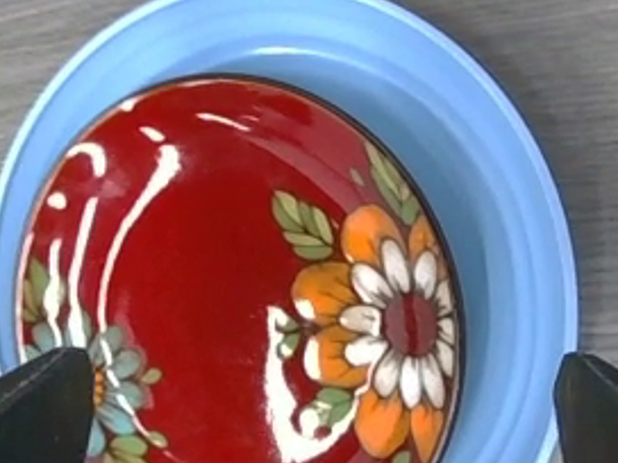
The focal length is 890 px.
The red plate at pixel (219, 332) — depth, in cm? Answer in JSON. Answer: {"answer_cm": 27.9}
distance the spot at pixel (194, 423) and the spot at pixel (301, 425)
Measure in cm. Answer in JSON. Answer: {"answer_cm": 3.8}
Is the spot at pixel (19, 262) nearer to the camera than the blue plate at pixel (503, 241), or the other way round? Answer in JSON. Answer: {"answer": "blue plate at pixel (503, 241)"}
